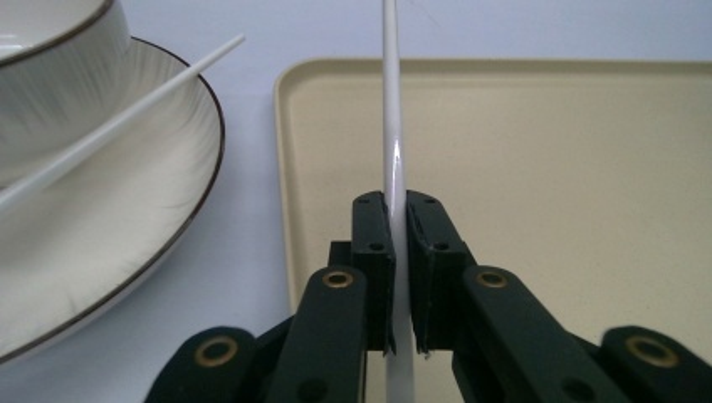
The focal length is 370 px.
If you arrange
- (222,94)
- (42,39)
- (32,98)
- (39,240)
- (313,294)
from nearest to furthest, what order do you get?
1. (313,294)
2. (32,98)
3. (39,240)
4. (42,39)
5. (222,94)

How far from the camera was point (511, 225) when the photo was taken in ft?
0.58

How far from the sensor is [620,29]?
1.123 ft

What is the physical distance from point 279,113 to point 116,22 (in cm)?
7.7

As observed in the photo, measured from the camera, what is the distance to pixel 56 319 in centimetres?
11.8

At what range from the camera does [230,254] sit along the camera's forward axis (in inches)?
5.94

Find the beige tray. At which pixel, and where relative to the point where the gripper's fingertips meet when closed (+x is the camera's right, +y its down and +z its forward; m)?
[546, 168], offset (0.097, -0.026, 0.091)

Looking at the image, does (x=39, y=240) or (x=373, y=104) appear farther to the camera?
(x=373, y=104)

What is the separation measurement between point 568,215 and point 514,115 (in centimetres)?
8.0

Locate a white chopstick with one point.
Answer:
(390, 126)

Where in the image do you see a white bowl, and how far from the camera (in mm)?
(51,51), 109 mm

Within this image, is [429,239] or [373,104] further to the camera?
[373,104]

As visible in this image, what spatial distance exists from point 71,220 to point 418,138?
0.17 meters

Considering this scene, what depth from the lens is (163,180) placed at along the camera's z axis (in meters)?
0.16

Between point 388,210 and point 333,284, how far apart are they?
0.109 feet

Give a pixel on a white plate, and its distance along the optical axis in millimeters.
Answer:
(126, 227), 146 millimeters

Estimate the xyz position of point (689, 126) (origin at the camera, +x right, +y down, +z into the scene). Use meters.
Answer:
(0.229, -0.052, 0.249)

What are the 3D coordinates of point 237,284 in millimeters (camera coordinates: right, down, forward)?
(-47, 33, 144)

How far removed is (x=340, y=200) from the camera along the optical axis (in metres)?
0.17

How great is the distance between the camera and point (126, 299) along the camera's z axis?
134 mm

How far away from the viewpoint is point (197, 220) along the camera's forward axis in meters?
0.16
